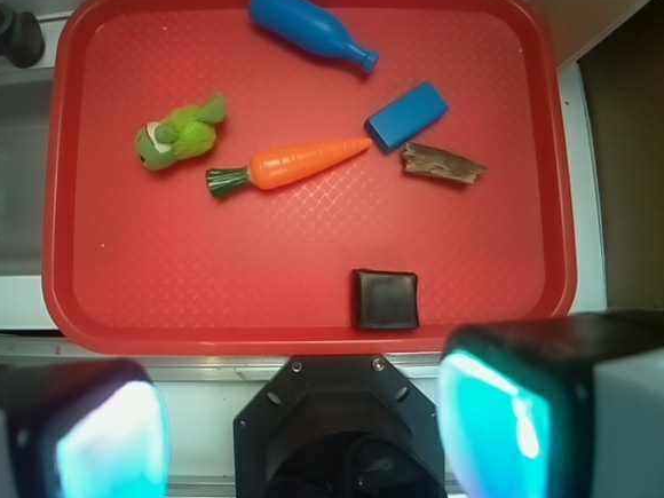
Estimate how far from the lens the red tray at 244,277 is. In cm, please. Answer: Approximately 28.2 cm
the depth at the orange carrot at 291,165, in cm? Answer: Approximately 27.2 cm
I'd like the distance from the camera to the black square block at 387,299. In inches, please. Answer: Approximately 10.6 in
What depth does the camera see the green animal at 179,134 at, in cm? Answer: Approximately 25.5 cm
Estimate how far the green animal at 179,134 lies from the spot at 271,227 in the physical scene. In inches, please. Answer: Approximately 3.7 in
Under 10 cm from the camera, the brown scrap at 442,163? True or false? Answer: False
